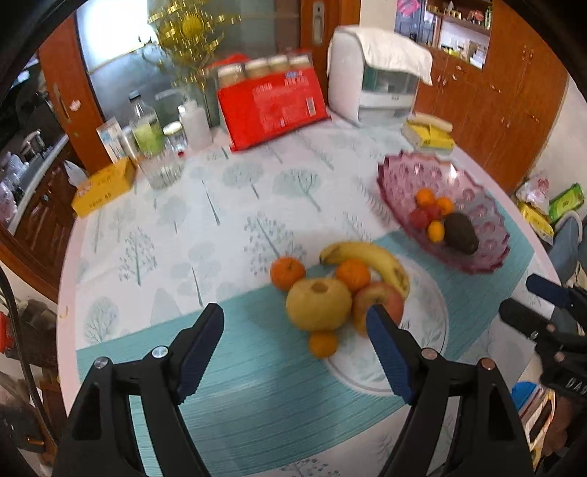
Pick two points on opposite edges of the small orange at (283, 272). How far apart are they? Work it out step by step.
Real size ≈ 4.3 cm
Edges: (272, 283), (298, 260)
Apparent size = sqrt((298 - 272)^2 + (283 - 260)^2) = 35 px
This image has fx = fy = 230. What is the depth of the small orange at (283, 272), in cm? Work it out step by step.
Distance = focal length * real size / apparent size = 230 * 4.3 / 35 = 28.3 cm
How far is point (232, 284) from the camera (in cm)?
30.1
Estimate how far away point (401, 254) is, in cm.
32.6
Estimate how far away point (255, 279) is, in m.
0.306
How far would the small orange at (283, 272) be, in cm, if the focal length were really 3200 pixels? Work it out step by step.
Distance = focal length * real size / apparent size = 3200 * 4.3 / 35 = 393.1 cm
